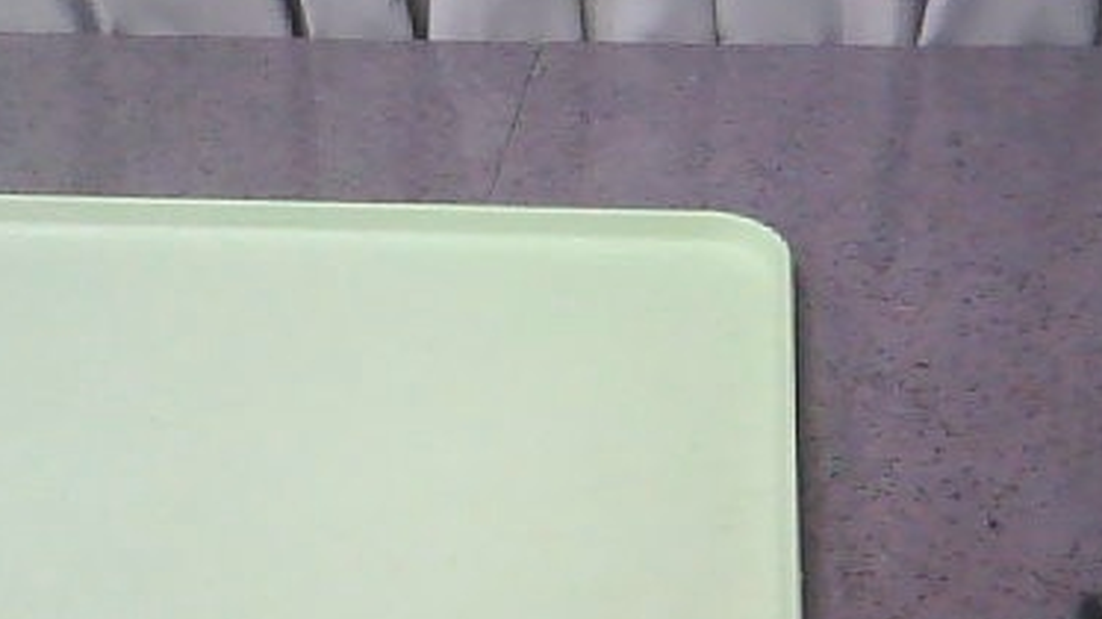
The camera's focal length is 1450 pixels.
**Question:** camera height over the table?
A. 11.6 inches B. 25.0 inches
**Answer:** A.

